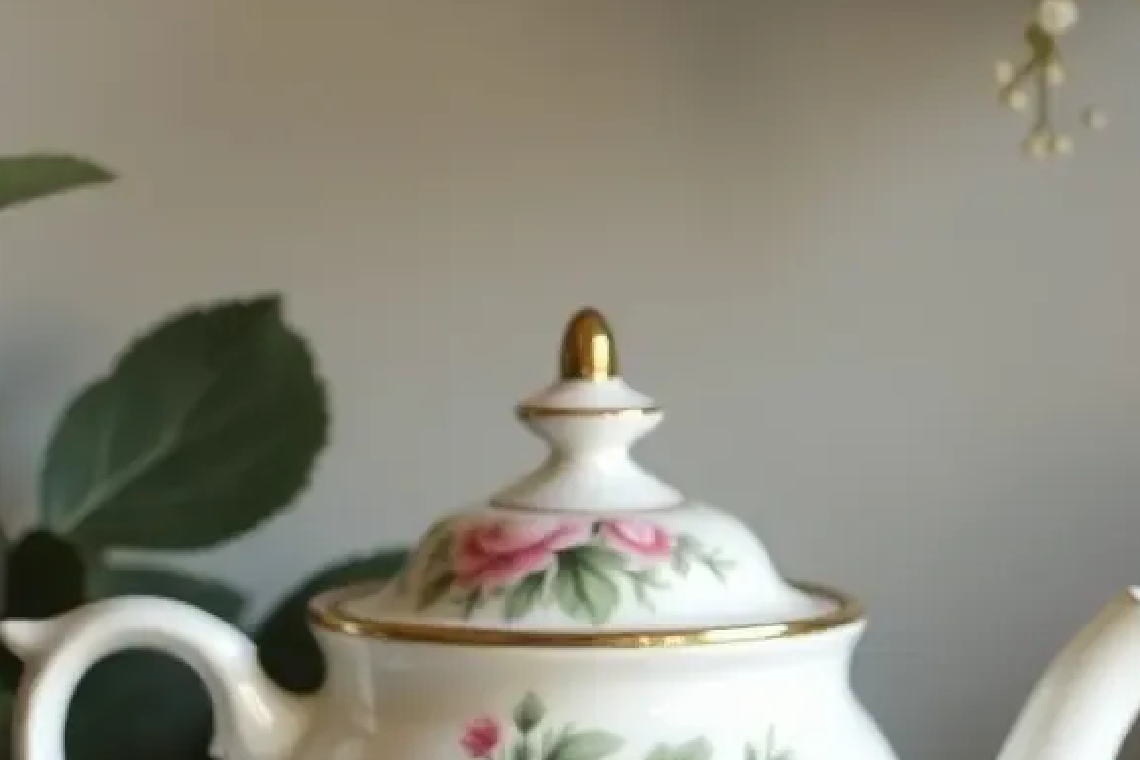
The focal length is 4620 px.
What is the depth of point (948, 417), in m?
1.097
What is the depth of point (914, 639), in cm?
110.4
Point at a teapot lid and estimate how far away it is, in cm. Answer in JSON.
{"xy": [586, 539], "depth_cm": 92.1}
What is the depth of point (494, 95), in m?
1.084
